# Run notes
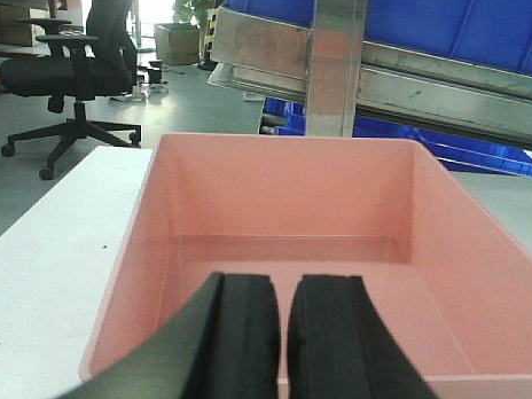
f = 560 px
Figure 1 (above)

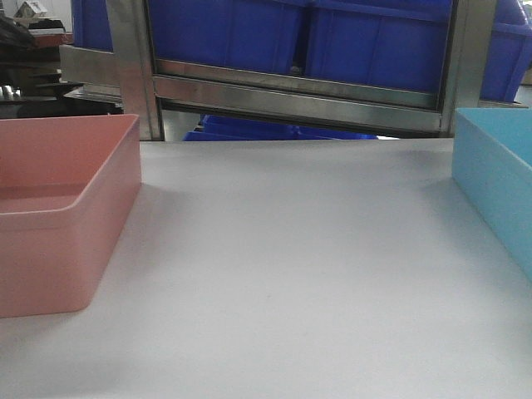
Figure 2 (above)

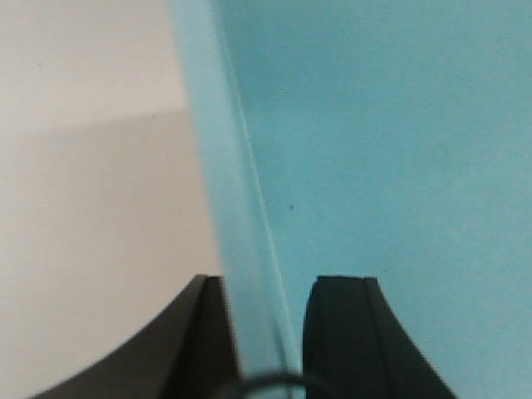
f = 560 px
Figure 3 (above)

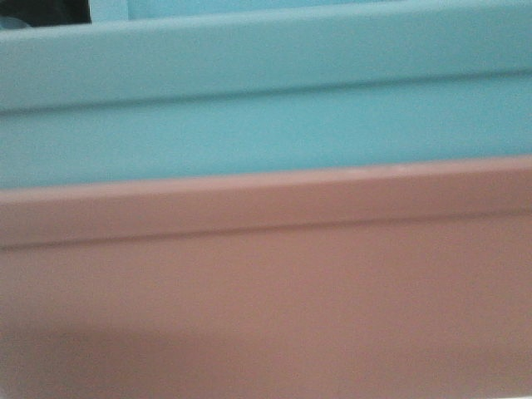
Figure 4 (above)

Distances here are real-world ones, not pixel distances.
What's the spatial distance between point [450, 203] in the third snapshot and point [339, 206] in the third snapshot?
3.8cm

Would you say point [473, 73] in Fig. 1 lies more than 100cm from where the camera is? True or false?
false

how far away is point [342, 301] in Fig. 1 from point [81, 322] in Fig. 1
35.6cm

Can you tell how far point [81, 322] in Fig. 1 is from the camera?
41.5cm

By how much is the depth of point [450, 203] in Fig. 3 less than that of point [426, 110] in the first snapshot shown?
62.4cm

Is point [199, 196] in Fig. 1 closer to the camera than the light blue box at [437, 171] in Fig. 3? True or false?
false

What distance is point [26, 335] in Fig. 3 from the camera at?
25.4cm

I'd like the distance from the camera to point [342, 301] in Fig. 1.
9.9cm

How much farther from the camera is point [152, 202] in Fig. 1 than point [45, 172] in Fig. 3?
15.4cm

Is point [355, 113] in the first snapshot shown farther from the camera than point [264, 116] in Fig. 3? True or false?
true

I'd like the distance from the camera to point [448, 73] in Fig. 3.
19.0cm

